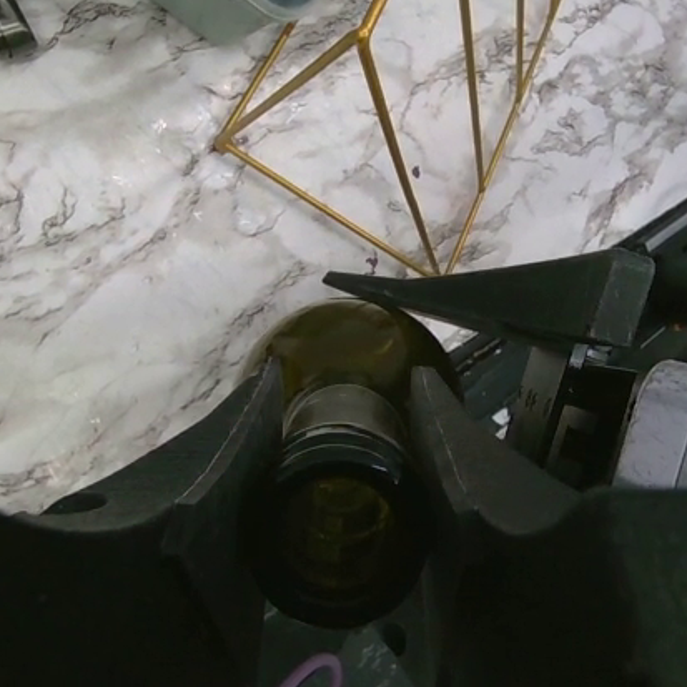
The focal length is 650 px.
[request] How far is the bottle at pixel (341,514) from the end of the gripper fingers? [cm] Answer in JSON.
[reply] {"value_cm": 4.3}
